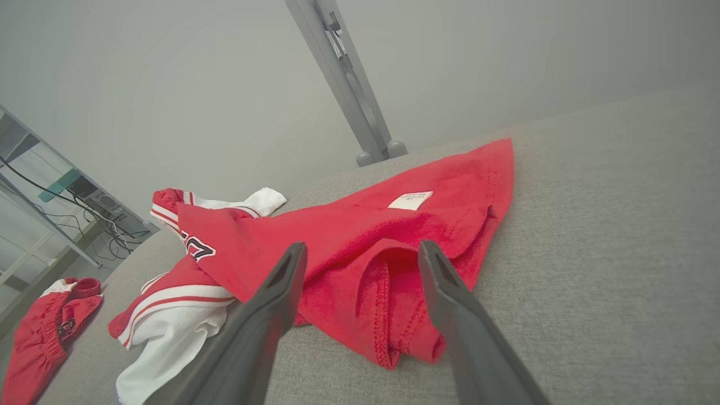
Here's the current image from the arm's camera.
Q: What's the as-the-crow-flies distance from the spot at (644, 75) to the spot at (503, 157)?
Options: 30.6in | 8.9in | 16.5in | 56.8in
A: 16.5in
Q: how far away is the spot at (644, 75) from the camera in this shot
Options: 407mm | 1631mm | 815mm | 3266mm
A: 407mm
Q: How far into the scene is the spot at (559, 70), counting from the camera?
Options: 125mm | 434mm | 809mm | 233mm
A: 434mm
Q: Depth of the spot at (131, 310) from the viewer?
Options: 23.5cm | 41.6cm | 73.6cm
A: 23.5cm
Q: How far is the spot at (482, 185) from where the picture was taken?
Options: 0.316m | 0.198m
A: 0.198m
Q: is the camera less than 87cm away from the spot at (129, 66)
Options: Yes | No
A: Yes
